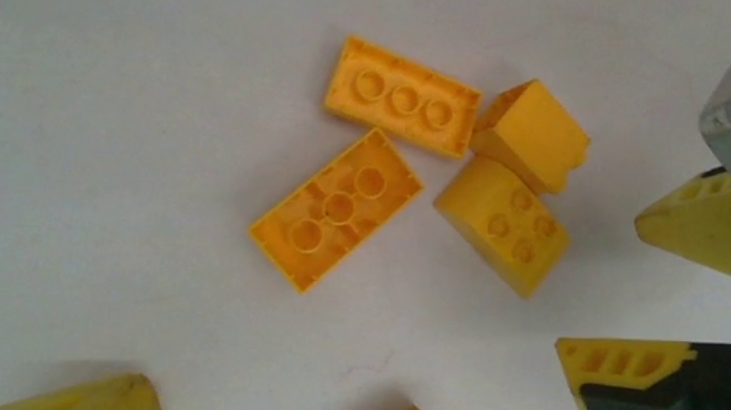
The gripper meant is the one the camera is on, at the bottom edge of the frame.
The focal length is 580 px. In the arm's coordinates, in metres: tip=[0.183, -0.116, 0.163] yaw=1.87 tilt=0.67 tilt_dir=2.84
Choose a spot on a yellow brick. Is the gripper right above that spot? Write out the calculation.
Yellow brick: at (487, 202)
Where the gripper would land: (292, 308)
Offset right in the image: about 0.077 m
Offset up in the image: about 0.042 m
Image right, in the arm's axes = (cos(yaw), sin(yaw)) = (cos(1.87), sin(1.87)) = (-0.295, 0.956)
Image up, in the arm's axes = (-sin(yaw), cos(yaw)) = (-0.956, -0.295)
Move = offset right * image right + offset up * image up = 0.077 * (-0.295, 0.956) + 0.042 * (-0.956, -0.295) = (-0.063, 0.061) m
New position = tip + move = (0.183, -0.116) + (-0.063, 0.061) = (0.120, -0.055) m
Distance to move = sqrt((-0.063)^2 + 0.061^2) = 0.088 m
Lined up (within 0.02 m)? 0.088 >= 0.02, so no
